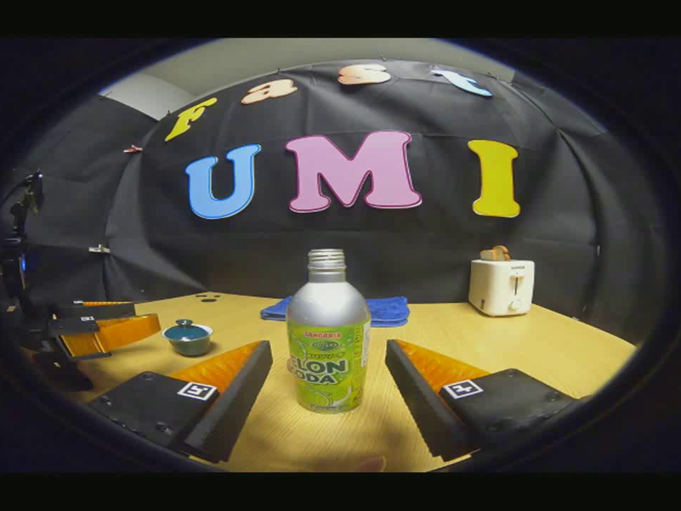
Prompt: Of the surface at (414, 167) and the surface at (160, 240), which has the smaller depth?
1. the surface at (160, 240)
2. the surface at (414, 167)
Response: 2. the surface at (414, 167)

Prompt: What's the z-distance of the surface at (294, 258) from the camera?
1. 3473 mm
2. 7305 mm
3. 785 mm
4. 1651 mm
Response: 3. 785 mm

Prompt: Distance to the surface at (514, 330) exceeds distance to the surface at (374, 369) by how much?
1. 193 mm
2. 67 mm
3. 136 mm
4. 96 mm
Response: 4. 96 mm

